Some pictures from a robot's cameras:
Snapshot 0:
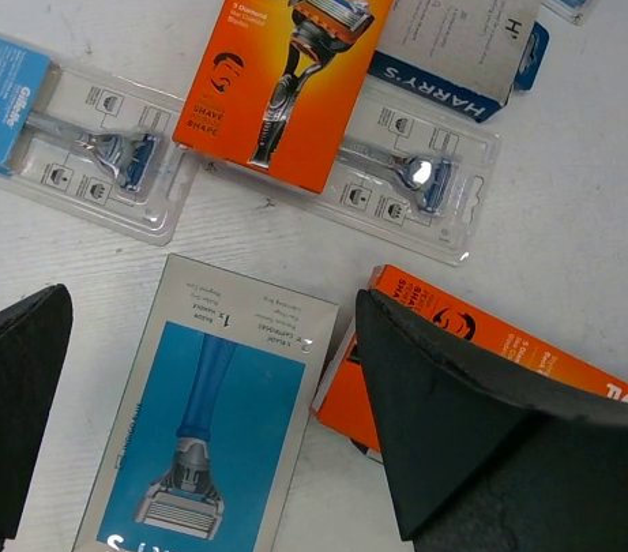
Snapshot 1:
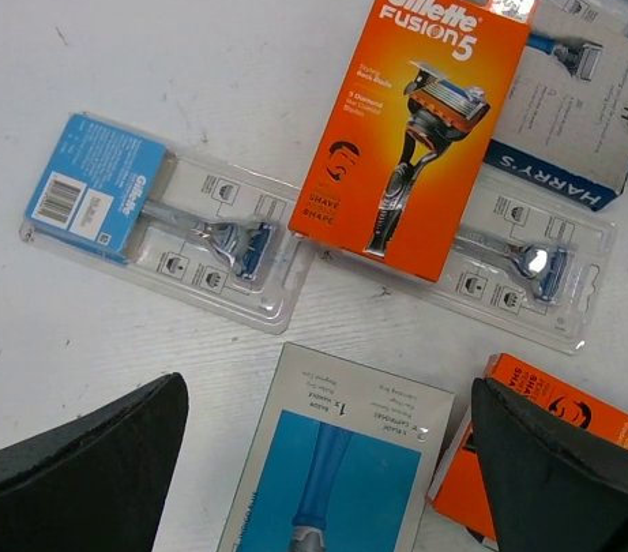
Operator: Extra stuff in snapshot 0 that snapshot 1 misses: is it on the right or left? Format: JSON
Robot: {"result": "right"}
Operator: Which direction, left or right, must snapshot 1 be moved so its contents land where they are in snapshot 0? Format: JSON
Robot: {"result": "left"}
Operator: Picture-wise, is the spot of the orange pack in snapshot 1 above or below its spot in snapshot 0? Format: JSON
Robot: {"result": "below"}
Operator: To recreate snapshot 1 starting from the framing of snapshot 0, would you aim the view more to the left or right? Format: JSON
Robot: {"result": "left"}
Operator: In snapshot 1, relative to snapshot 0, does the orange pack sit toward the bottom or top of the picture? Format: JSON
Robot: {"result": "bottom"}
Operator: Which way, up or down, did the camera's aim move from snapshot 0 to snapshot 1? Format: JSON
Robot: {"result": "up"}
